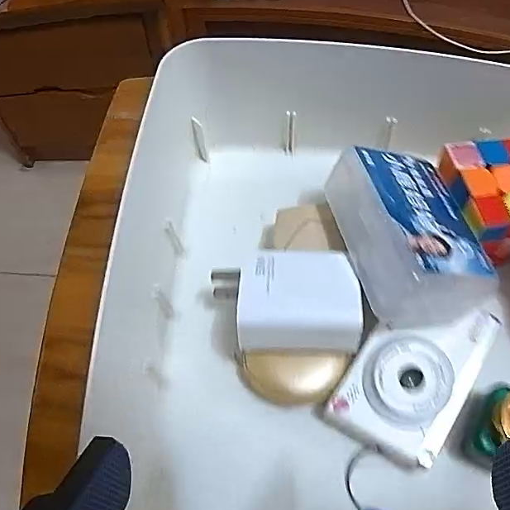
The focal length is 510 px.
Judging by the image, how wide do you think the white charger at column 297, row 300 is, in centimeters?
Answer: 5.4 cm
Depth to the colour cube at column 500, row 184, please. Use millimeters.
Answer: 236 mm
